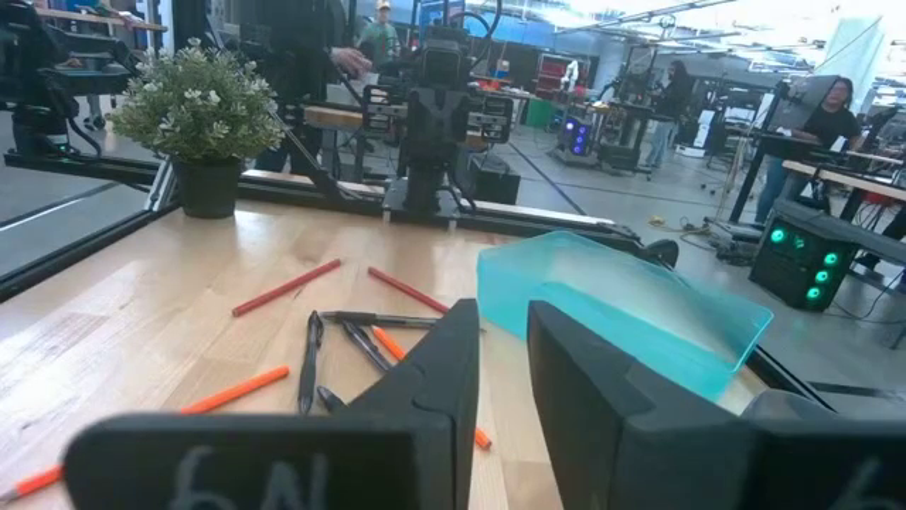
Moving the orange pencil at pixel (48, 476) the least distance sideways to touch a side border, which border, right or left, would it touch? left
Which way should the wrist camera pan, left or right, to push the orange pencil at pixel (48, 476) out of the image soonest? right
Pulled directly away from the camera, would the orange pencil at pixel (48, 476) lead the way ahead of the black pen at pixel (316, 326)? no
